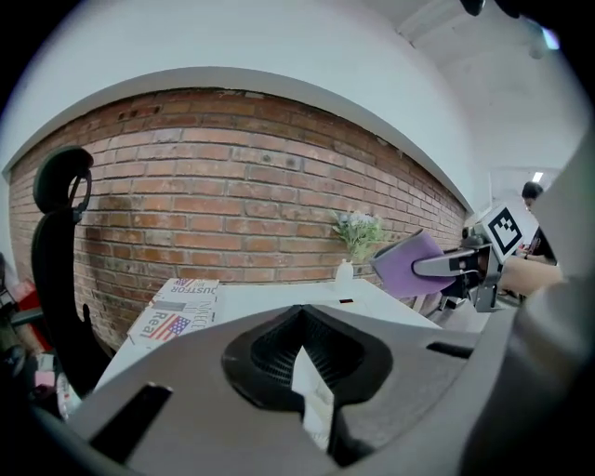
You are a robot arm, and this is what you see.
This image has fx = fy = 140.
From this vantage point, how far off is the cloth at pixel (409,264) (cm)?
roughly 20.5 cm
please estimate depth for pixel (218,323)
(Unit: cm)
roughly 28.2 cm
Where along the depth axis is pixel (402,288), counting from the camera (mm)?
roughly 216 mm
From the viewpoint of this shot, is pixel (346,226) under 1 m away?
yes
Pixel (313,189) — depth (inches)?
roughly 19.9 in
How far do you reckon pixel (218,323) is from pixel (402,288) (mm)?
roughly 407 mm
